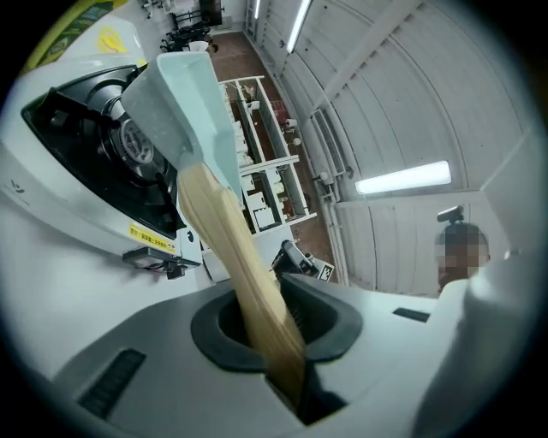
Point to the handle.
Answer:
(231, 256)

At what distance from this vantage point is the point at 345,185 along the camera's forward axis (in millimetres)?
2346

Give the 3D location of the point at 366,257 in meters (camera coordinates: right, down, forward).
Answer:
(2.000, 0.894, 2.342)

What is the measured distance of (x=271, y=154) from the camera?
2.530 m

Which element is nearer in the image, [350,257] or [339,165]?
[339,165]

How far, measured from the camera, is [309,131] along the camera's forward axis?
2.320 m

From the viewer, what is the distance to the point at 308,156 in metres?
2.659

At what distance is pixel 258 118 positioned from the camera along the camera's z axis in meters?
2.447

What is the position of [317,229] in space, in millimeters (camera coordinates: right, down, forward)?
(1009, 309, 2868)

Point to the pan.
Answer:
(183,94)

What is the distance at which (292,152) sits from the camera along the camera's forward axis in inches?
104.45

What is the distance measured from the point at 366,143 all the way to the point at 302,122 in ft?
5.755

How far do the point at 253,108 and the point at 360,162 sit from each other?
2129 mm

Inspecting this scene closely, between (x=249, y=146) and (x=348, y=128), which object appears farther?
(x=249, y=146)

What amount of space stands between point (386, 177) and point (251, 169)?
1.787 meters

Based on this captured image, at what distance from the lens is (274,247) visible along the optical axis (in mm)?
2043

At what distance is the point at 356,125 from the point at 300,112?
5.818 feet

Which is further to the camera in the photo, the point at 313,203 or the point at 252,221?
the point at 313,203

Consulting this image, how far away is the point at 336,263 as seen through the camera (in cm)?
277.2

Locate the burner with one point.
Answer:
(128, 141)
